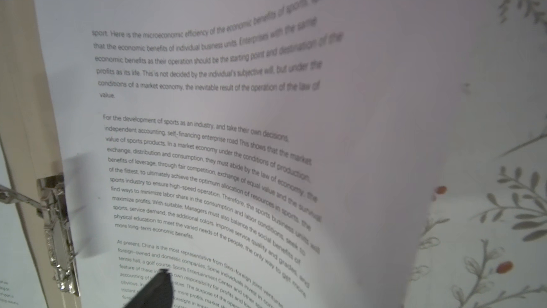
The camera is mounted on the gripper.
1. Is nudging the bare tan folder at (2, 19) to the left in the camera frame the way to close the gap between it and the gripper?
no
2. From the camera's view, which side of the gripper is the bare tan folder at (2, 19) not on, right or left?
right
